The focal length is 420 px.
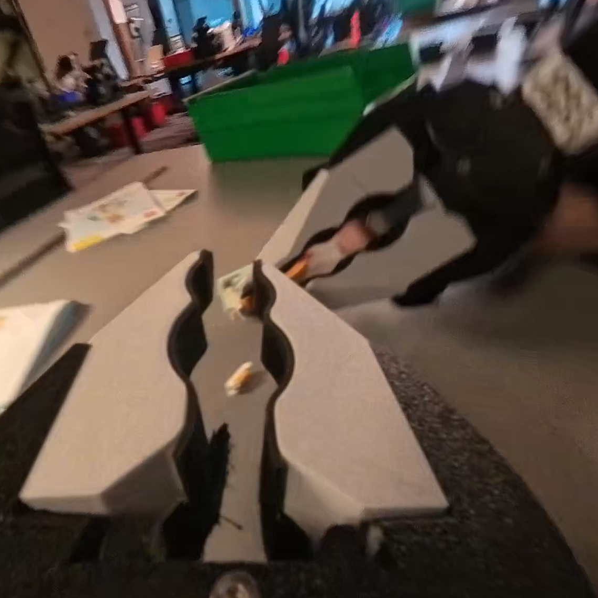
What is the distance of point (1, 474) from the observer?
60 mm

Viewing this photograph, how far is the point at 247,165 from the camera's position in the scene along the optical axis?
64.2cm

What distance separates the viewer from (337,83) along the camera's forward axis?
0.53m

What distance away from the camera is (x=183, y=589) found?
0.05 m

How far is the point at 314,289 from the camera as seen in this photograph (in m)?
0.17

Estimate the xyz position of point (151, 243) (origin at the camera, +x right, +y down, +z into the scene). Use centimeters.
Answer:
(-17.2, -6.2, 45.3)

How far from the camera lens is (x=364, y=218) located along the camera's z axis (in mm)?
241

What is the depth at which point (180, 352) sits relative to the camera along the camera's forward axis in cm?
9.3

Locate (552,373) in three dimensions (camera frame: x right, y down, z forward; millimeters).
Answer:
(117, 36, 227)

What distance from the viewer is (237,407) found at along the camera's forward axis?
0.23 meters

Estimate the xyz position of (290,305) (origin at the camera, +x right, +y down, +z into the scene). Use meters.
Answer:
(-0.004, 0.002, 0.109)

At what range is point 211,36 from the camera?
165.71 inches
